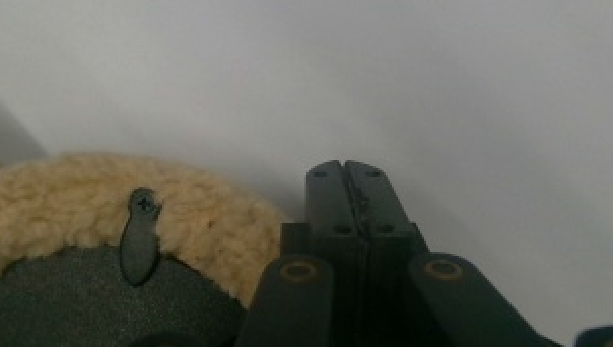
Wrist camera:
Q: The spot at pixel (x=545, y=5) — depth?
A) 8.5 centimetres
B) 16.2 centimetres
C) 4.5 centimetres
A: B)
Q: What's the spatial distance between the spot at pixel (x=118, y=55) and the spot at pixel (x=569, y=141)?
A) 24.6 centimetres
B) 37.0 centimetres
C) 16.4 centimetres
D) 10.9 centimetres
A: C)
Q: Need the camera-distance difference: the spot at pixel (x=540, y=15) minus the spot at pixel (x=175, y=195).
A) 6.2 centimetres
B) 2.2 centimetres
C) 4.3 centimetres
D) 3.1 centimetres
A: C)
Q: which of the spot at pixel (x=114, y=329) and the spot at pixel (x=459, y=313) does the camera see from farther away
A) the spot at pixel (x=459, y=313)
B) the spot at pixel (x=114, y=329)
A: B)
Q: At what distance from the camera does the spot at pixel (x=118, y=55) appear?
A) 30.7 centimetres
B) 21.6 centimetres
C) 15.2 centimetres
A: C)
Q: Along the viewing direction, how far away is the spot at pixel (x=569, y=141)?
A) 16.0 centimetres
B) 27.3 centimetres
A: A)
